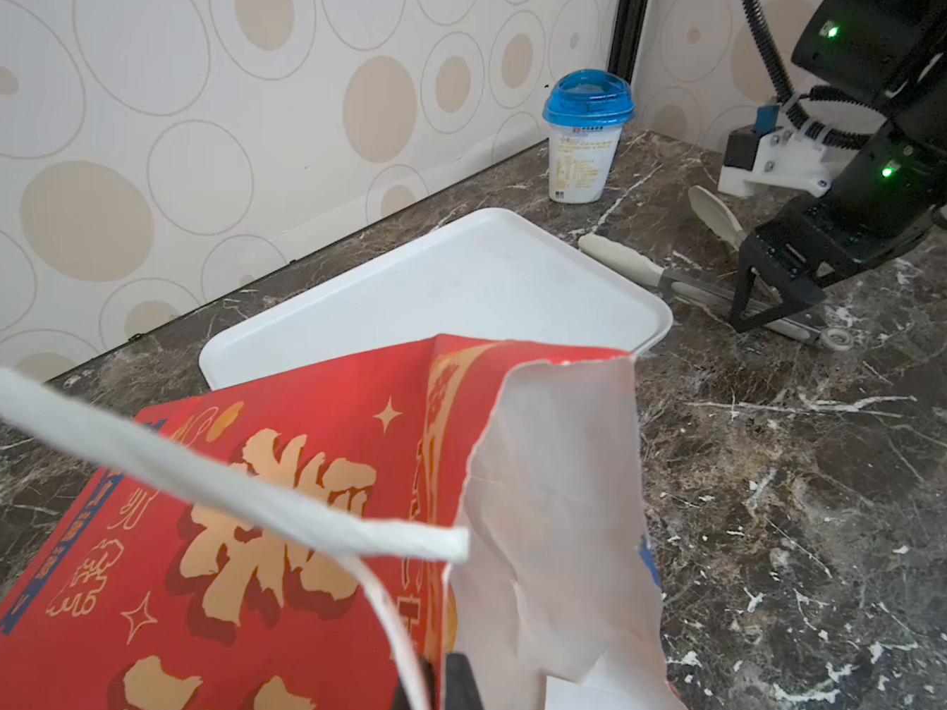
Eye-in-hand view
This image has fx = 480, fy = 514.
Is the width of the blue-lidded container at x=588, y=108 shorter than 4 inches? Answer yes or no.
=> Yes.
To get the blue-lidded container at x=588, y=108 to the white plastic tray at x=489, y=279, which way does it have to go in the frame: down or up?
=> Down.
